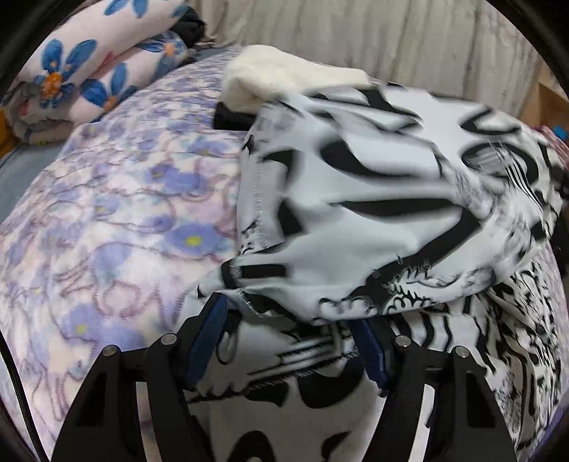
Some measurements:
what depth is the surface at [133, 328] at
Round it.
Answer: about 0.12 m
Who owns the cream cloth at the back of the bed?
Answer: I can't tell from the photo
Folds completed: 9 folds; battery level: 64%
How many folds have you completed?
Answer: 9 folds
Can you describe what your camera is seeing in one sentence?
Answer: My dark gripper fingers are at a zebra-striped black and white fabric lying on a bed with a purple floral sheet, with a cream cloth and a flower-patterned pillow or blanket further back.
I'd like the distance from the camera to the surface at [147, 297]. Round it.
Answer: about 0.14 m
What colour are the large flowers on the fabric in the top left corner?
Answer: Blue, with some orange
